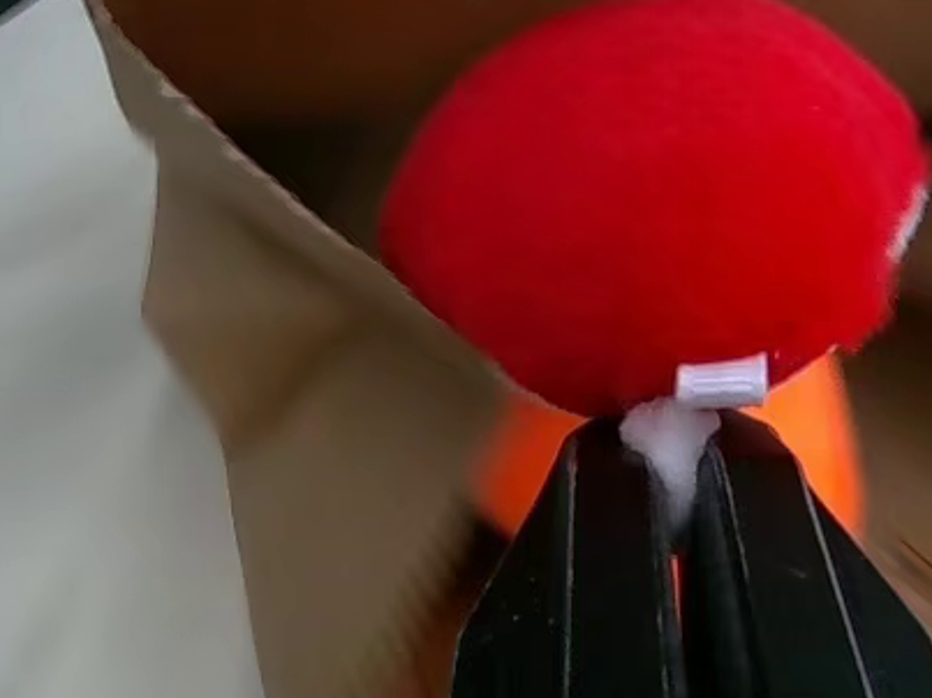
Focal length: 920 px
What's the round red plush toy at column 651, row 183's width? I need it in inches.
1.9in.

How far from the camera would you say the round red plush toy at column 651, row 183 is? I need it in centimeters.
8.3cm.

